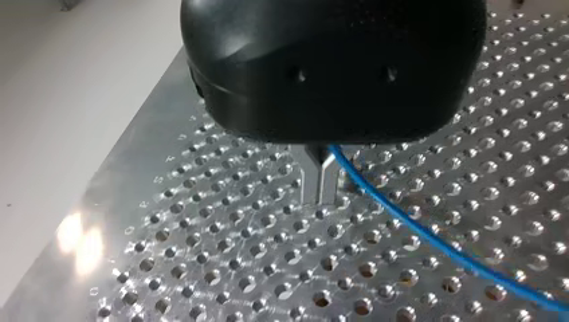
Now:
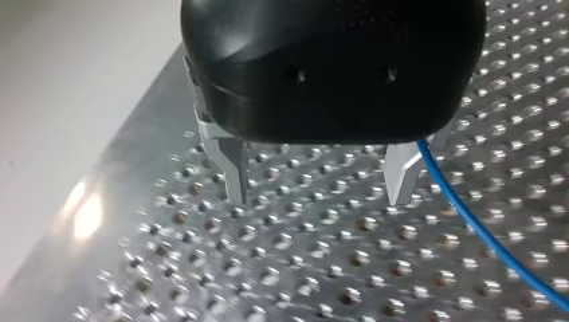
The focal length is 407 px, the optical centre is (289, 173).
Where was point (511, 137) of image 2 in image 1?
[504, 149]
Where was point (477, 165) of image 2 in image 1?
[474, 176]
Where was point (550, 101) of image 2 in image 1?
[542, 110]
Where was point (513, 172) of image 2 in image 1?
[509, 181]
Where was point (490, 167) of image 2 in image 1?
[487, 177]
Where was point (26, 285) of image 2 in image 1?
out of view
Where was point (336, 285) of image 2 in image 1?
out of view
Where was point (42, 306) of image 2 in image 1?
out of view
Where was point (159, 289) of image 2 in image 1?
out of view
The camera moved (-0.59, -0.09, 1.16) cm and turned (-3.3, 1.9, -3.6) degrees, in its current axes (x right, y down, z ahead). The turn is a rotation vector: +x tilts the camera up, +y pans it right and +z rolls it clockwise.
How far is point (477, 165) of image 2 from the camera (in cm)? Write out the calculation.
Same point in image 1: (474, 176)
Lens distortion: small
Corrected for the turn = (474, 176) rotated by (3.3, -1.9, 3.6) degrees = (458, 164)
Parallax in x = 458 - 477 = -19 px
Pixels from centre = 458 - 289 = 169 px
Depth = (focal length * move right - pixels from centre * move ahead) / parallax = (407 * (-0.59) - 169 * 1.16) / (-19) = (-240.13 - 196.04) / (-19) = -436.17 / (-19) = 23.0 cm
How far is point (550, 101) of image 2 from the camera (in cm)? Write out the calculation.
Same point in image 1: (542, 110)
Lens distortion: small
Corrected for the turn = (542, 110) rotated by (3.3, -1.9, 3.6) degrees = (530, 103)
Parallax in x = 530 - 550 = -20 px
Pixels from centre = 530 - 289 = 241 px
Depth = (focal length * move right - pixels from centre * move ahead) / parallax = (407 * (-0.59) - 241 * 1.16) / (-20) = (-240.13 - 279.56) / (-20) = -519.69 / (-20) = 26.0 cm
